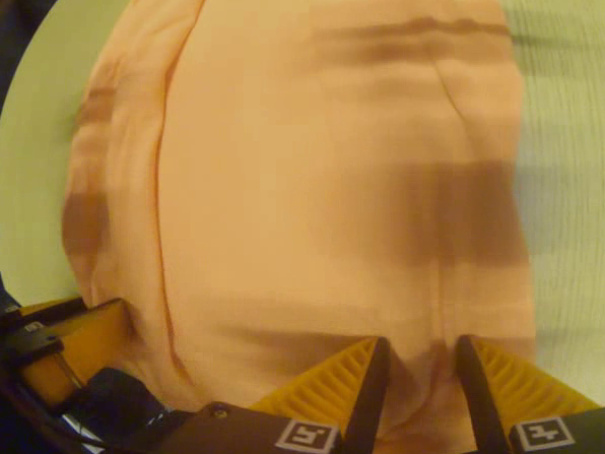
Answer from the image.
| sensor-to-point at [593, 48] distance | 8.3 cm |
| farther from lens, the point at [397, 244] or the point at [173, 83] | the point at [173, 83] |
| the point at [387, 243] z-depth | 12.2 cm |
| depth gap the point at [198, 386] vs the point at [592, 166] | 7.6 cm |
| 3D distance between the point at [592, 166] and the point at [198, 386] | 24.1 cm |
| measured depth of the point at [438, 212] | 11.4 cm |
